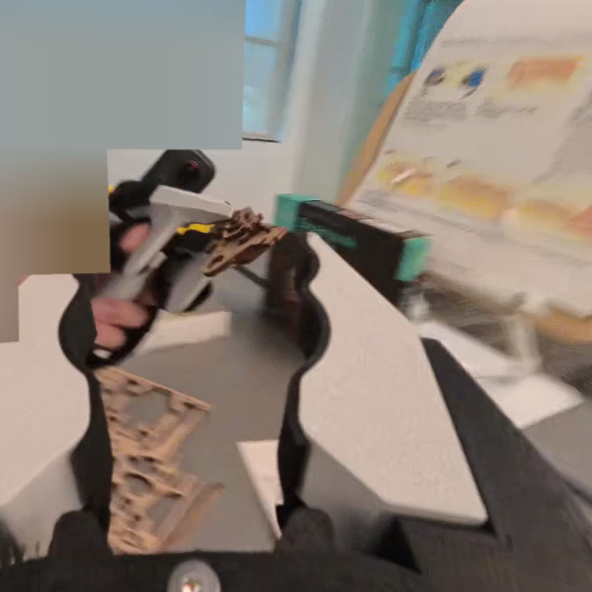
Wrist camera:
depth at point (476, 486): 7.3 centimetres.
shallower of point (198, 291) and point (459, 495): Point (459, 495).
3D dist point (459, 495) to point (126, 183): 26.1 centimetres.
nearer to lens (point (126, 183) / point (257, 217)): Point (257, 217).
